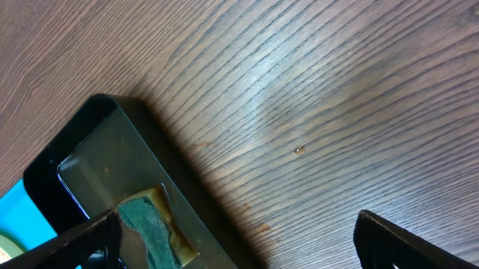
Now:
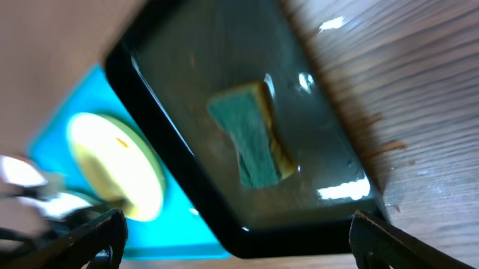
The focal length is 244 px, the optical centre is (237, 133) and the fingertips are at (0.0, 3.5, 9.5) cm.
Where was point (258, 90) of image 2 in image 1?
[154, 193]
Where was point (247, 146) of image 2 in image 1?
[149, 240]
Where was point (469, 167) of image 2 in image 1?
[312, 240]
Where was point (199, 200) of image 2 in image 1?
out of view
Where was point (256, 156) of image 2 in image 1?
[157, 249]
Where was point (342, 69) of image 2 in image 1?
[213, 174]
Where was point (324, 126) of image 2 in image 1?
[210, 217]
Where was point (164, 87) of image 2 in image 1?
[82, 190]
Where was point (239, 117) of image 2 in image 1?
[140, 216]
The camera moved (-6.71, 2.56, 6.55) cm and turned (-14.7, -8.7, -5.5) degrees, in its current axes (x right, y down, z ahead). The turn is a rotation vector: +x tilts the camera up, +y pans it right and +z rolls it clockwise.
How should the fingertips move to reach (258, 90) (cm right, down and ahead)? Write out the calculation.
Same point in image 1: (154, 193)
Lens distortion: small
With the camera's turn undone = (154, 193) rotated by (14.7, 8.7, 5.5) degrees = (193, 122)
Parallax in x = 193 - 258 = -65 px
Pixels from centre = 193 - 237 = -44 px
Depth = (focal length × move right - pixels from centre × move ahead) / parallax = (244 × (-6.71) - (-44) × 6.55) / (-65) = (-1637.24 - (-288.2)) / (-65) = -1349.04 / (-65) = 20.8 cm
Right of the camera = (x - centre x) × depth / focal length = (258 - 237) × 20.8 / 244 = 1.8 cm
Down from the camera = (y - centre y) × depth / focal length = (90 - 133) × 20.8 / 244 = -3.7 cm
From the fingertips = (right, down, depth) - fingertips = (1.8, -3.7, 20.8) - (0.0, 3.5, 9.5) = (1.8, -7.2, 11.3) cm
Would closing now pinch that exact spot? no
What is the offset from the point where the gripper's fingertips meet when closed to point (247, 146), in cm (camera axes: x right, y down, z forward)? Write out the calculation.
Same point in image 1: (149, 240)
Lens distortion: small
With the camera's turn undone = (149, 240) rotated by (14.7, 8.7, 5.5) degrees = (188, 163)
Parallax in x = 188 - 247 = -59 px
Pixels from centre = 188 - 237 = -49 px
Depth = (focal length × move right - pixels from centre × move ahead) / parallax = (244 × (-6.71) - (-49) × 6.55) / (-59) = (-1637.24 - (-320.95)) / (-59) = -1316.29 / (-59) = 22.3 cm
Right of the camera = (x - centre x) × depth / focal length = (247 - 237) × 22.3 / 244 = 0.9 cm
Down from the camera = (y - centre y) × depth / focal length = (146 - 133) × 22.3 / 244 = 1.2 cm
From the fingertips = (right, down, depth) - fingertips = (0.9, 1.2, 22.3) - (0.0, 3.5, 9.5) = (0.9, -2.3, 12.8) cm
Would closing now pinch that exact spot? no
